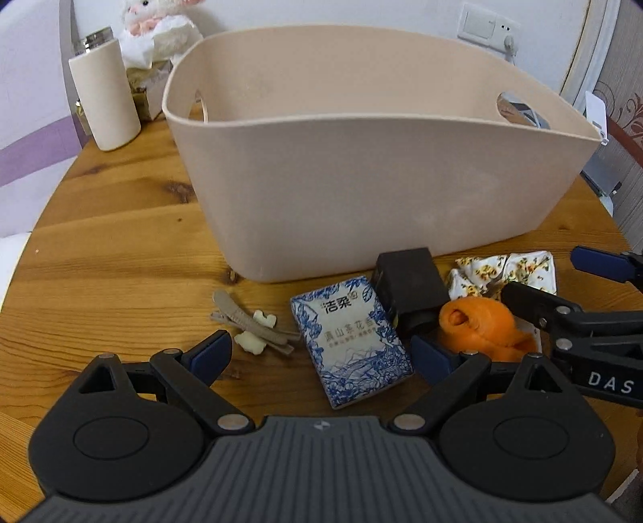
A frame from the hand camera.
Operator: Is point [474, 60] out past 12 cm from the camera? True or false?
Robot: true
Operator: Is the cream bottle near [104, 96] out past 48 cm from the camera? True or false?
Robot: false
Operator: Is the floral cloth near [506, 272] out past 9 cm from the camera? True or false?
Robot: true
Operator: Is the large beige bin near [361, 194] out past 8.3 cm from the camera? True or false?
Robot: true
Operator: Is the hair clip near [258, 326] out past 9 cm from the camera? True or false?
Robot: true
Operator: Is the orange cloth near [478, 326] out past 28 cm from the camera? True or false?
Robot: false
